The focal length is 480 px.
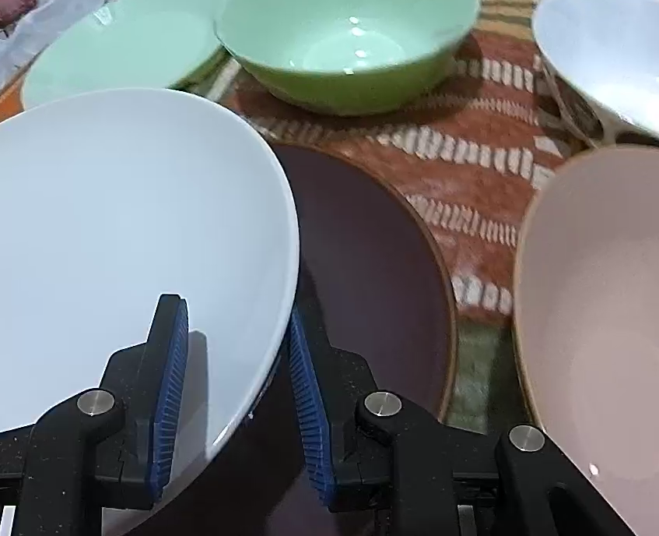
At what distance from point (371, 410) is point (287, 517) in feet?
0.240

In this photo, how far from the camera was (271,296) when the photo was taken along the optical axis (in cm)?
12.3

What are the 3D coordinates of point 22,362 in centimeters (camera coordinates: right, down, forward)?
(-10.0, 3.6, 13.6)

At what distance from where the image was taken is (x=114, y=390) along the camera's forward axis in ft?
0.269

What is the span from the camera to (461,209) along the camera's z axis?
0.195 metres

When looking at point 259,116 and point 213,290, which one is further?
point 259,116

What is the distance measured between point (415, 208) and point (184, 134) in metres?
0.098

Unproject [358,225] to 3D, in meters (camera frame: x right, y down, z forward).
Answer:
(0.011, -0.016, 0.182)

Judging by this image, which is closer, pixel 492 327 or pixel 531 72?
pixel 492 327

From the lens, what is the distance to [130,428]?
74 millimetres

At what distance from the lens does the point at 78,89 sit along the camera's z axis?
306 millimetres

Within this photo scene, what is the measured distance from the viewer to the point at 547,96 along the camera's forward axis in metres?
0.235

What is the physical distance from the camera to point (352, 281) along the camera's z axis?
0.559 feet

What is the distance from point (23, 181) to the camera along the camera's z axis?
0.171 m

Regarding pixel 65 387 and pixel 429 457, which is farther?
pixel 65 387

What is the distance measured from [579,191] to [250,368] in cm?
12.0

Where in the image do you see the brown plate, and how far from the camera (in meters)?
(366, 302), 0.165 meters

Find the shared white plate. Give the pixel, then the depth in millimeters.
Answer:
(80, 270), 153 millimeters

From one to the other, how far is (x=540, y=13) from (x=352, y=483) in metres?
0.240
